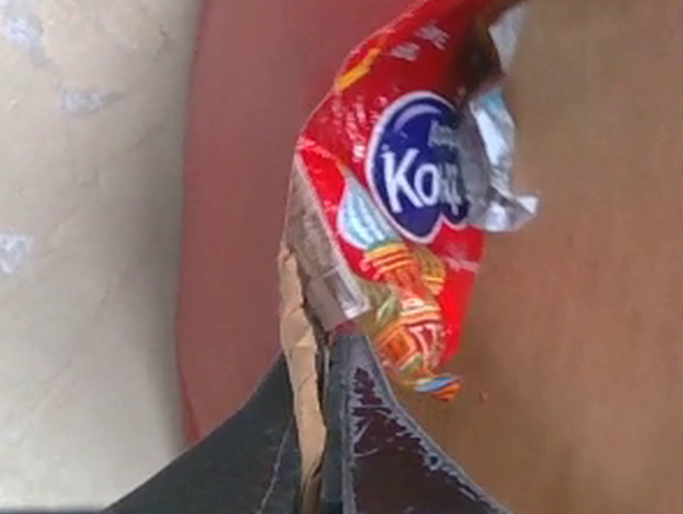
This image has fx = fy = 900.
What depth does the camera see point (404, 272) at, in cm? A rough figure will do. Judging by eye, point (404, 272) is 38 centimeters from the camera.
Say the depth of point (661, 348). I need it in cm. A rough figure will do. The distance between the lens and point (661, 348) is 34 centimeters.
Check whether point (357, 355) lies at a greater depth than point (311, 478). Yes
I wonder if point (674, 38) is further away from the camera than point (554, 404). No
How far into the scene is point (501, 251), counting from the camera, in cm? A rough figure will do. The range from the camera to point (501, 251) is 40 centimeters.
